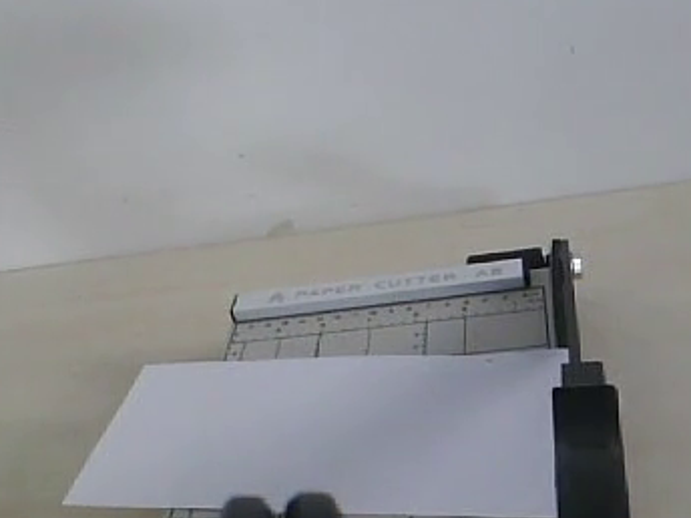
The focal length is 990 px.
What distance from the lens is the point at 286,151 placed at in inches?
26.48

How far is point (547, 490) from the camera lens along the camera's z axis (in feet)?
1.31

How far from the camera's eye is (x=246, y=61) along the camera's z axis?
63.9cm

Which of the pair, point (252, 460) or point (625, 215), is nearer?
point (252, 460)

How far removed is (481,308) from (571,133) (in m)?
0.17

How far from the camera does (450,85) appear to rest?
627 mm

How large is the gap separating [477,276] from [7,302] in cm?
38.5

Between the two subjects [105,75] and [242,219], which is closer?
[105,75]

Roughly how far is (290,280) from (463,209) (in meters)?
0.13

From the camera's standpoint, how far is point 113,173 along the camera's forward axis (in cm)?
70.5

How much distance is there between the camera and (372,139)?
2.154ft

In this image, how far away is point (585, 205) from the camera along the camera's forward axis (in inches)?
25.24

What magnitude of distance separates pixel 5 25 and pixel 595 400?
501 millimetres

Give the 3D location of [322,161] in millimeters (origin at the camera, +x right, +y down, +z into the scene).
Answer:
(-16, -66, 672)

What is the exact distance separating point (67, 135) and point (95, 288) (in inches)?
4.39

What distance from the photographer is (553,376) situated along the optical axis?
1.496 feet

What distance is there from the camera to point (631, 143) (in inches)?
24.77

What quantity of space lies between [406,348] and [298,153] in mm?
214

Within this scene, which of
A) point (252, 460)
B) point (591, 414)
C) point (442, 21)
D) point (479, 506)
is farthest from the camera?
point (442, 21)

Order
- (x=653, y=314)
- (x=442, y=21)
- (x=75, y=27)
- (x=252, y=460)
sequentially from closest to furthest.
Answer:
1. (x=252, y=460)
2. (x=653, y=314)
3. (x=442, y=21)
4. (x=75, y=27)

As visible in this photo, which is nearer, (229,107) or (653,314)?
(653,314)

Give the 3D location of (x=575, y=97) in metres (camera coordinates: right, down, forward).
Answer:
(0.139, -0.098, 0.618)

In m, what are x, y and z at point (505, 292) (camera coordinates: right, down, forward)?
(0.083, 0.018, 0.523)
